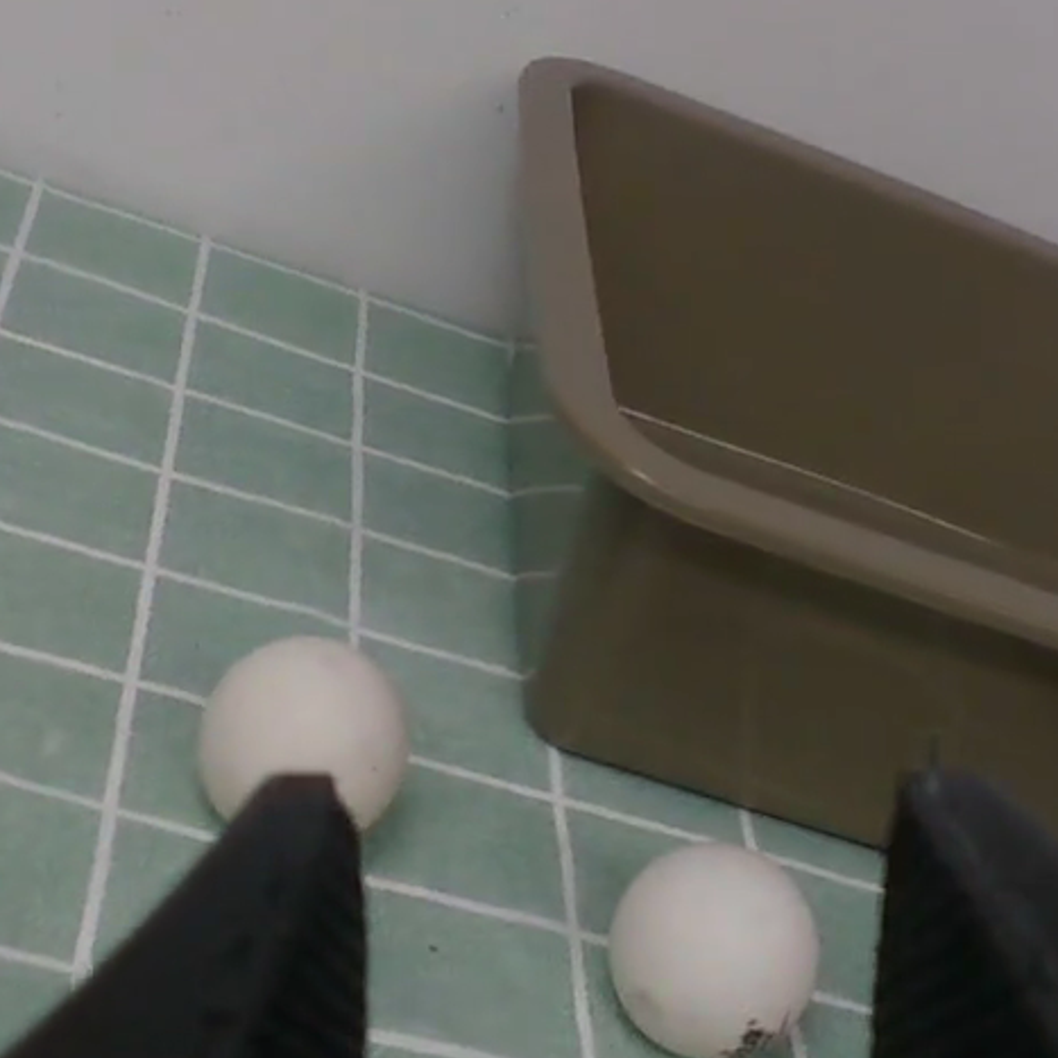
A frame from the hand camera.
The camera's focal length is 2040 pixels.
Compared to 72 mm, is the ball at pixel (719, 950) wider? (yes/no) Answer: No.
Need depth of the ball at pixel (719, 950) from the camera. (Unit: mm) No need to be exact. Answer: The depth is 383 mm.
